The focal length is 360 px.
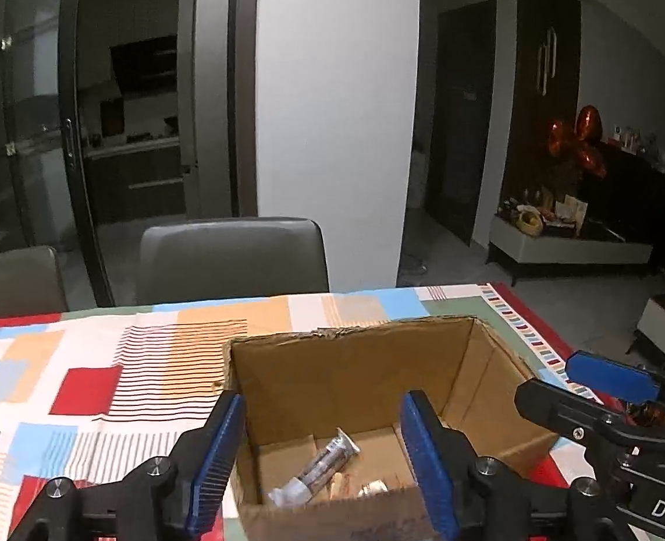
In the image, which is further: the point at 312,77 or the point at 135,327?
the point at 312,77

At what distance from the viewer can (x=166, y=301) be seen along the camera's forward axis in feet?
2.08

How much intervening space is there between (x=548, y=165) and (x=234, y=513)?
2.81 m

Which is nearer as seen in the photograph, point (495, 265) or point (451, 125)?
point (495, 265)

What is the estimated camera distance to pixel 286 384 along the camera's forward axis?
0.30 meters

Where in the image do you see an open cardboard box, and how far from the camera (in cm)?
[494, 377], 29.2 cm

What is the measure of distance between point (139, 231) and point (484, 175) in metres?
2.92

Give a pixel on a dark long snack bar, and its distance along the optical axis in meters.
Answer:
(321, 469), 0.293 meters

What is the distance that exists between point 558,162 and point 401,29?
1839 millimetres

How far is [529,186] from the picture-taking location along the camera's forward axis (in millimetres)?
2334

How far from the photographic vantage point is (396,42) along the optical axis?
112.1cm

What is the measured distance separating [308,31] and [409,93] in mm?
439

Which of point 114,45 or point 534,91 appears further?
point 114,45

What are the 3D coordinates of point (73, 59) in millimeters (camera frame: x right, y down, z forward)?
(-980, -856, 933)

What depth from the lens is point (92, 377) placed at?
1.346ft

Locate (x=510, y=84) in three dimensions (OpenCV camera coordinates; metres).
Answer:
(1.238, -1.331, 2.038)

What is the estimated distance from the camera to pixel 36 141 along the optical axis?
3.444 feet

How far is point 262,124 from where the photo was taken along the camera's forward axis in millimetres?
1182

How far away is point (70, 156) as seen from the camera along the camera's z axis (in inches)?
43.42
